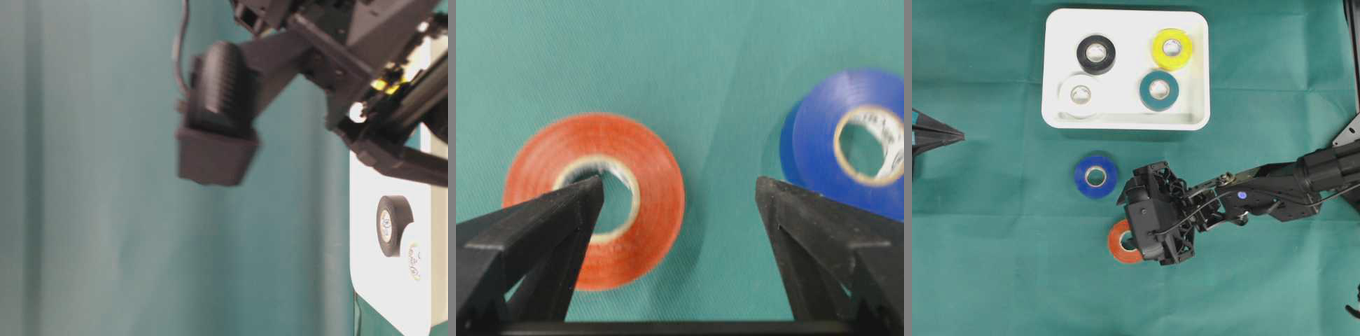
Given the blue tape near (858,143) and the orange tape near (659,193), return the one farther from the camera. the blue tape
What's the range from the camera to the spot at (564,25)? approx. 21.7 centimeters
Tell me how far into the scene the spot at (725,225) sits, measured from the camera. approx. 21.0 centimeters
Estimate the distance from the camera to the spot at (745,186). approx. 21.4 centimeters
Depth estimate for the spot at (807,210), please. approx. 11.2 centimeters
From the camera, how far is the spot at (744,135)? approx. 21.8 centimeters
